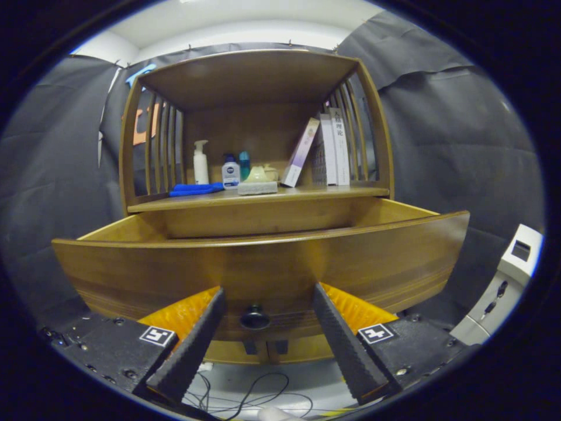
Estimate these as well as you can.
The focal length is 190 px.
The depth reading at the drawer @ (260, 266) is 13 cm.
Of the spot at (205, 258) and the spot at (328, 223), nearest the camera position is the spot at (205, 258).
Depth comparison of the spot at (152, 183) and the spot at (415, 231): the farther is the spot at (152, 183).
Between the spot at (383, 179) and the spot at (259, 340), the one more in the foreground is the spot at (259, 340).
